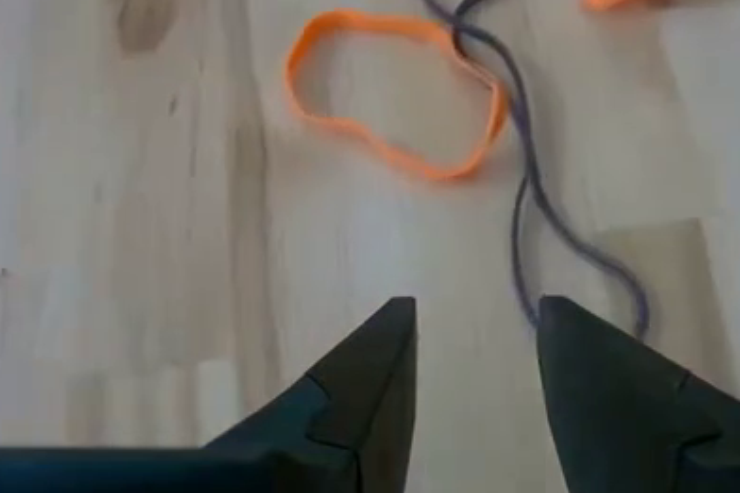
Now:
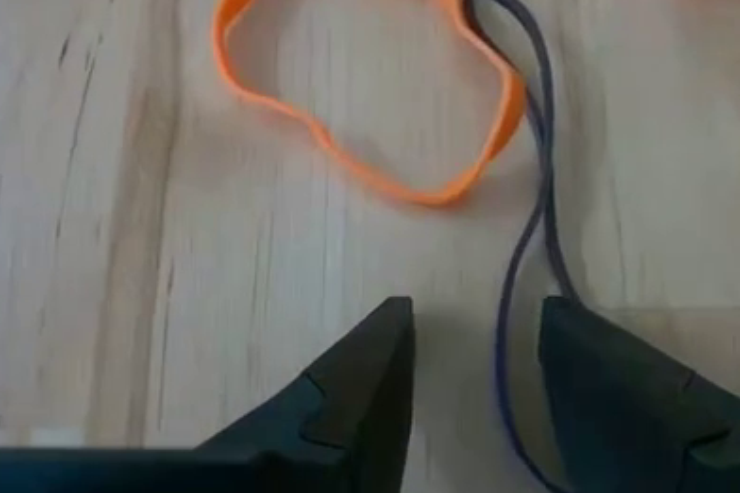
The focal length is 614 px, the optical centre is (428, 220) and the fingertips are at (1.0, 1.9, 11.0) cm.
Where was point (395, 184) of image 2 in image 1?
[428, 167]
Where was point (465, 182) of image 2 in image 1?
[476, 158]
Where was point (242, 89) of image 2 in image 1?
[309, 115]
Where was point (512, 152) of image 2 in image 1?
[504, 137]
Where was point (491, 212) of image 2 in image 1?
[497, 179]
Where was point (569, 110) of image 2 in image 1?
[538, 109]
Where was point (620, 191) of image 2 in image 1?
[580, 157]
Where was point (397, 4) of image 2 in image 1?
[408, 48]
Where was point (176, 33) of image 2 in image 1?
[253, 84]
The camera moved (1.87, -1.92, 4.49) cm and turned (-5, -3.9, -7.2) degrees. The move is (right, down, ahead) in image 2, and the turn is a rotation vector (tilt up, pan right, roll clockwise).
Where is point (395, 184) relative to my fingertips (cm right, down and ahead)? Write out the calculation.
In image 1: (428, 167)
Lens distortion: small
With the camera's turn undone = (428, 167) rotated by (5, 3.9, 7.2) degrees = (480, 115)
Disparity in x = 480 - 395 = 85 px
Pixels from centre = 480 - 428 = 52 px
Depth = (focal length * move right - pixels from centre * move ahead) / disparity = (614 * 1.87 - 52 * 4.49) / 85 = (1148.18 - 233.48) / 85 = 914.7 / 85 = 10.8 cm
Right of the camera = (x - centre x) * depth / focal length = (395 - 428) * 10.8 / 614 = -0.6 cm
Down from the camera = (y - centre y) * depth / focal length = (184 - 220) * 10.8 / 614 = -0.6 cm
Offset = (right, down, depth) - fingertips = (-0.6, -0.6, 10.8) - (1.0, 1.9, 11.0) = (-1.6, -2.5, -0.2) cm
Is that point where the fingertips would close? no
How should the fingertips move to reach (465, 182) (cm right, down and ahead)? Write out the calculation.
In image 1: (476, 158)
Lens distortion: small
With the camera's turn undone = (476, 158) rotated by (5, 3.9, 7.2) degrees = (530, 112)
Disparity in y = 112 - 182 = -70 px
Pixels from centre = 112 - 220 = -108 px
Depth = (focal length * move down - pixels from centre * move ahead) / disparity = (614 * (-1.92) - (-108) * 4.49) / (-70) = (-1178.88 - (-484.92)) / (-70) = -693.96 / (-70) = 9.9 cm
Right of the camera = (x - centre x) * depth / focal length = (465 - 428) * 9.9 / 614 = 0.6 cm
Down from the camera = (y - centre y) * depth / focal length = (182 - 220) * 9.9 / 614 = -0.6 cm
Offset = (right, down, depth) - fingertips = (0.6, -0.6, 9.9) - (1.0, 1.9, 11.0) = (-0.4, -2.5, -1.1) cm
Is that point where the fingertips would close? no
